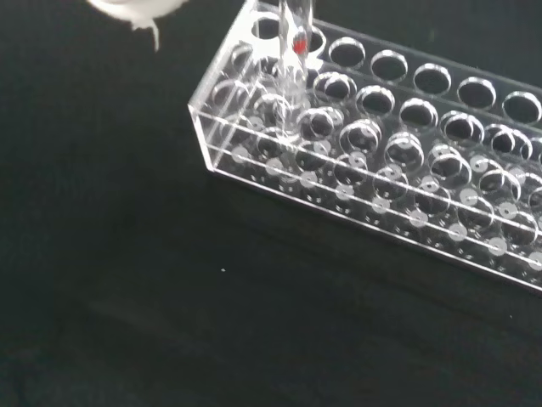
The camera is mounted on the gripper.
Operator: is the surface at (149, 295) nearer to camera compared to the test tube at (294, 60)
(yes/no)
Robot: no
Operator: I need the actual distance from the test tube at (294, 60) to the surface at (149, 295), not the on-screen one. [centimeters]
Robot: 15.9 centimeters
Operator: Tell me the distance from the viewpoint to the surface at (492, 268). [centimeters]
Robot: 31.1 centimeters
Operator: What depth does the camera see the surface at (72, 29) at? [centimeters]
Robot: 38.3 centimeters
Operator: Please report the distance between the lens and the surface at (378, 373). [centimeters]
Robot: 29.2 centimeters
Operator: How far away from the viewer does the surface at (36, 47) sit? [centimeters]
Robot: 37.7 centimeters
